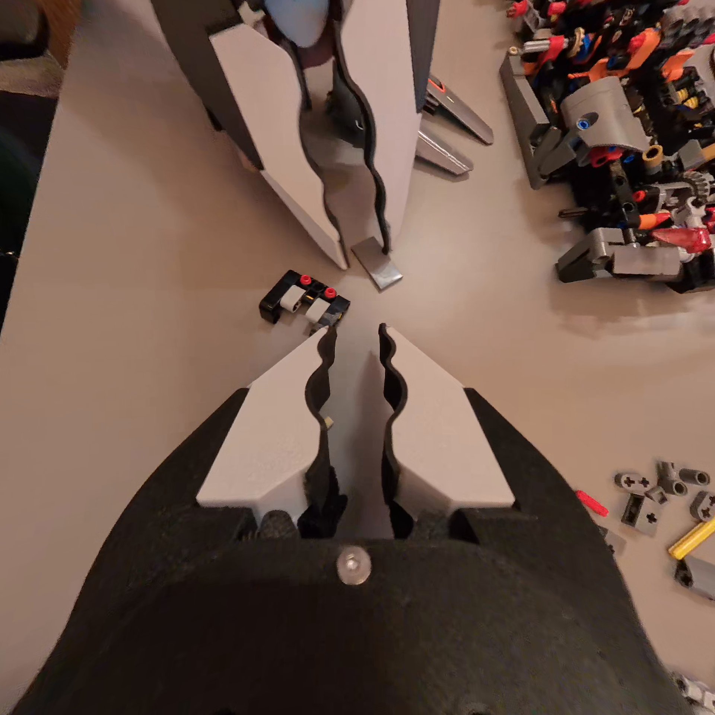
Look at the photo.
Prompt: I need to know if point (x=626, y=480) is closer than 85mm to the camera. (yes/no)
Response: No.

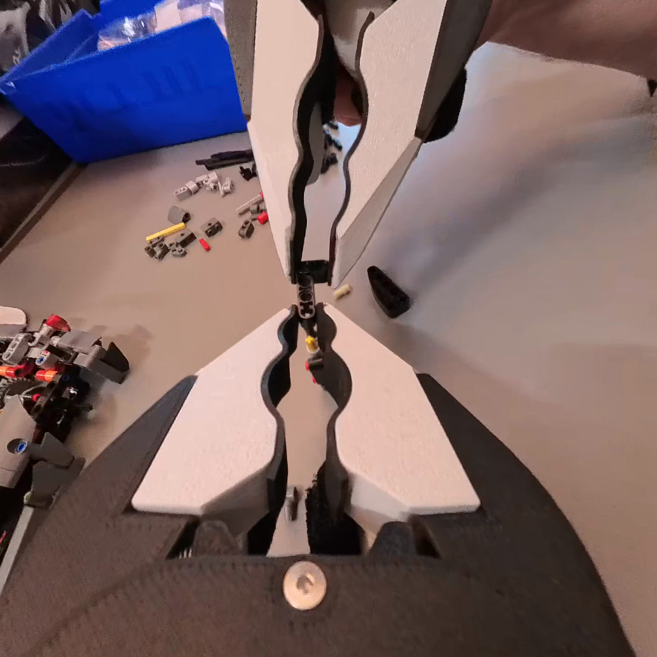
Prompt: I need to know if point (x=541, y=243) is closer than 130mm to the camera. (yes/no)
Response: No.

